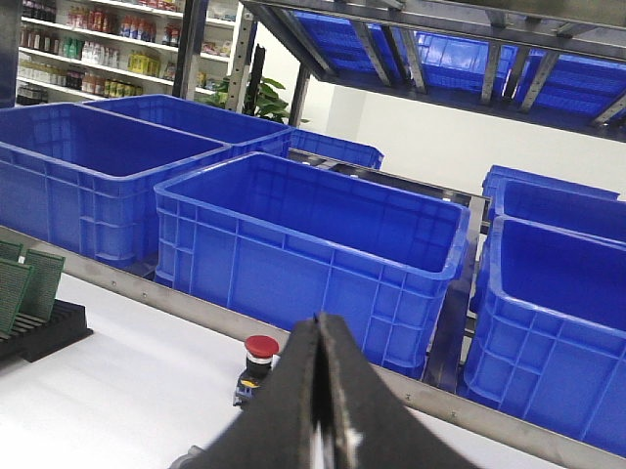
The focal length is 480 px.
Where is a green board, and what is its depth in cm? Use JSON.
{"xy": [37, 302], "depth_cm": 56.5}
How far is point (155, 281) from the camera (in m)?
0.73
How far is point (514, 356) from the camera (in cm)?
56.0
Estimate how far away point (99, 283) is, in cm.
75.7
